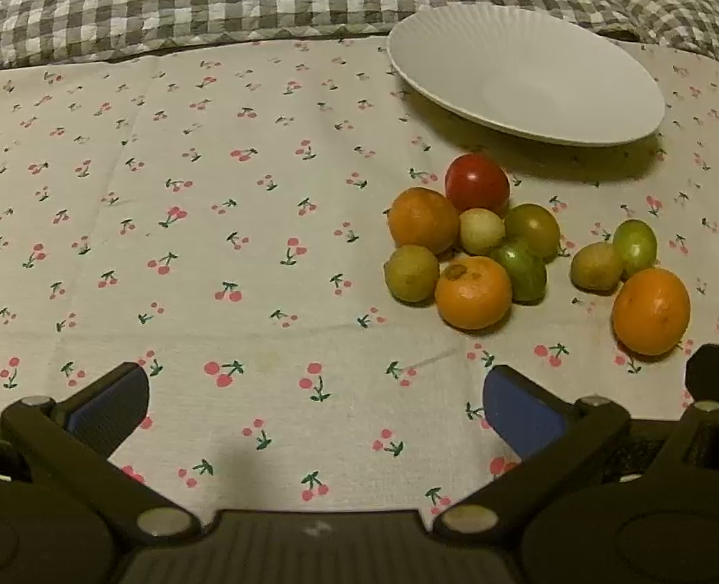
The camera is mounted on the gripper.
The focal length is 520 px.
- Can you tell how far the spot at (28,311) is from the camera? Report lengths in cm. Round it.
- About 24 cm.
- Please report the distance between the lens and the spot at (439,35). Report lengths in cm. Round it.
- About 38 cm.
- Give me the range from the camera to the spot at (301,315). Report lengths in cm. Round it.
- About 25 cm.
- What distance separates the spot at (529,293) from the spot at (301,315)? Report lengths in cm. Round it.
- About 11 cm.
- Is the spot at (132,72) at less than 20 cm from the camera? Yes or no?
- No.
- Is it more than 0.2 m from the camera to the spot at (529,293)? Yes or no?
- Yes.
